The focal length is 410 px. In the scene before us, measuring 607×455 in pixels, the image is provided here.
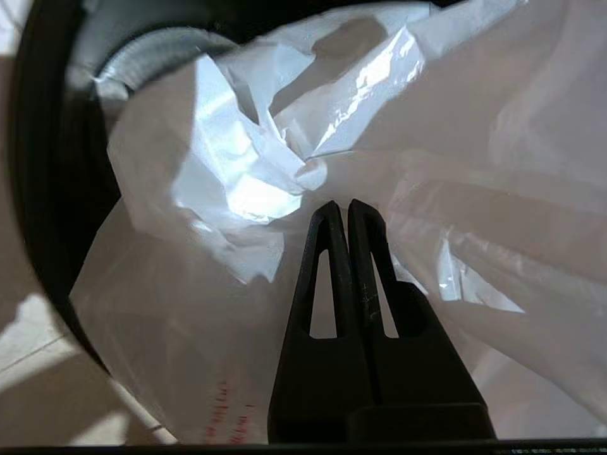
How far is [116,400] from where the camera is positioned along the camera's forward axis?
1.581 feet

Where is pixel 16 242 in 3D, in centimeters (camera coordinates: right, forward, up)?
(-27.4, 39.7, -1.4)

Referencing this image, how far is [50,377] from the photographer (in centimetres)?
44.1

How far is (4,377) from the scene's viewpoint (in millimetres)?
419

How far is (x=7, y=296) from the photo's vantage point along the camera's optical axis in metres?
0.403

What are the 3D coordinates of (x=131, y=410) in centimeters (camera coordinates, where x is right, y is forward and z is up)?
(-20.5, 49.3, -21.9)

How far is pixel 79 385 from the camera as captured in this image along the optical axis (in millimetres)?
458

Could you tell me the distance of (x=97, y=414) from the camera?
0.474m

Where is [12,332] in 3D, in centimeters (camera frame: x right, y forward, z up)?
(-29.1, 41.3, -10.5)

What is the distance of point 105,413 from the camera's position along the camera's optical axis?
47.8 centimetres

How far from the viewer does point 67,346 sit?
17.42 inches

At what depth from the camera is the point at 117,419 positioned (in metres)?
0.486
